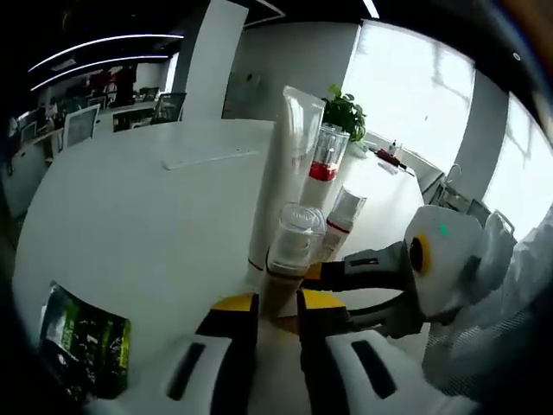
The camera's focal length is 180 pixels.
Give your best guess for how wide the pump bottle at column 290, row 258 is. Approximately 30 mm
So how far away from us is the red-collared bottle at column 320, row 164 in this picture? Approximately 166 mm
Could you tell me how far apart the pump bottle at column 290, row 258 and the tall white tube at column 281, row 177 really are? Approximately 53 mm
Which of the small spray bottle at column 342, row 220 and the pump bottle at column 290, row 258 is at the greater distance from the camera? The small spray bottle
